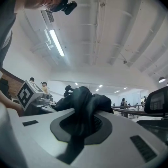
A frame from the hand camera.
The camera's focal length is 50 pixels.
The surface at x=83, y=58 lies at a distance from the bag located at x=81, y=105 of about 9.7 feet.
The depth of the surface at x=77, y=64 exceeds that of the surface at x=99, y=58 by 1.5 feet.
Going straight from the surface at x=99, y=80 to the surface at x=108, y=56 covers 4.9 feet.
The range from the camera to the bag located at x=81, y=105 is 0.3 feet.
